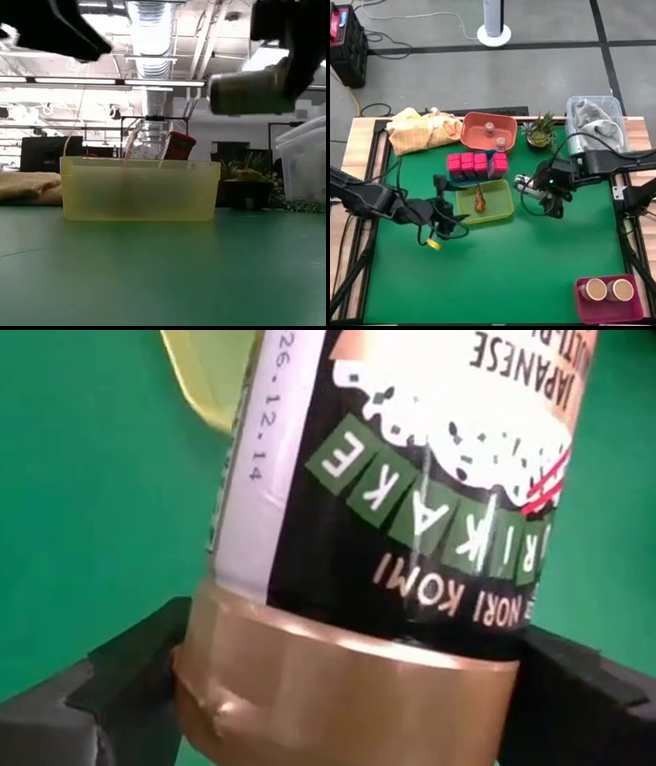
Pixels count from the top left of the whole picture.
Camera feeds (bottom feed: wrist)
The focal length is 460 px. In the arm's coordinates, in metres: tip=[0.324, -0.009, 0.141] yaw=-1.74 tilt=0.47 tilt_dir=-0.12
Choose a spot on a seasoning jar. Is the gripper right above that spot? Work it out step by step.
Seasoning jar: pixel (421, 450)
Spot straight below the gripper: (328, 617)
Offset right in the picture ≈ 0.010 m
Offset up in the picture ≈ 0.026 m
Picture right, in the arm's axes = (cos(yaw), sin(yaw)) = (cos(-1.74), sin(-1.74)) = (-0.168, -0.986)
Picture up, in the arm's axes = (-sin(yaw), cos(yaw)) = (0.986, -0.168)
Move = offset right * picture right + offset up * picture up = 0.010 * (-0.168, -0.986) + 0.026 * (0.986, -0.168) = (0.024, -0.014) m
New position = tip + move = (0.324, -0.009) + (0.024, -0.014) = (0.348, -0.023) m
Length of the move = sqrt(0.024^2 + (-0.014)^2) = 0.028 m
Lined up (within 0.02 m)? 0.028 >= 0.02, so no
